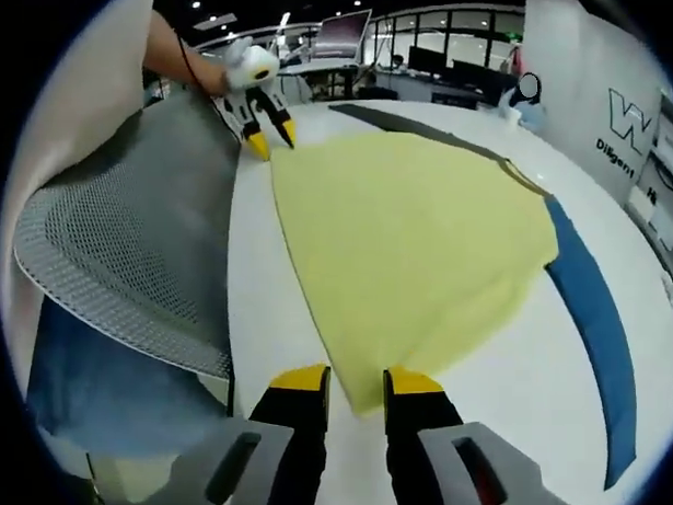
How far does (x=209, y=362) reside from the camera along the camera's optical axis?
0.413 ft

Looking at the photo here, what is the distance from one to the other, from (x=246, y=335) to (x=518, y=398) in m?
0.202

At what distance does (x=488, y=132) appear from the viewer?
1.666ft

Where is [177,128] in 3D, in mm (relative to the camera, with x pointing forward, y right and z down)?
(218, -209, -162)

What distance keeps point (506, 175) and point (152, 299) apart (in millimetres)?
475

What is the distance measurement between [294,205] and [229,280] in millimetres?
108

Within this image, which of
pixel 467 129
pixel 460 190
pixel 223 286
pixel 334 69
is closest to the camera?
pixel 223 286

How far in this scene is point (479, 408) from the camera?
0.340 feet

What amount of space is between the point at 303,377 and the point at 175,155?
0.263m

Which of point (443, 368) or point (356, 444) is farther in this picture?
point (443, 368)

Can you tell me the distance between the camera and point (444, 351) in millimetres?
134

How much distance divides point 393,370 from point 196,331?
12.9cm

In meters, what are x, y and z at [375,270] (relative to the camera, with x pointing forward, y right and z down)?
(0.183, 0.031, 0.014)

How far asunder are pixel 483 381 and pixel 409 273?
10.3 cm

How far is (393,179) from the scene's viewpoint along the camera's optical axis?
0.915 feet

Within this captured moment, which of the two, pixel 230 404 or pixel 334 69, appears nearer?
pixel 230 404

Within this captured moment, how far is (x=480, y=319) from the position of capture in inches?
5.80

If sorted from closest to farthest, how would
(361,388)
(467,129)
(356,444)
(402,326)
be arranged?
(356,444) → (361,388) → (402,326) → (467,129)

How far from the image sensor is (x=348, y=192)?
259 millimetres

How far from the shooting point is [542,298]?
153mm

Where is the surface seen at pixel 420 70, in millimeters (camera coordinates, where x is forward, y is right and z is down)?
(2077, 984, -2269)

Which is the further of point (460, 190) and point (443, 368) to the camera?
point (460, 190)

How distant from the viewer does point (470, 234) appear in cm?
20.9
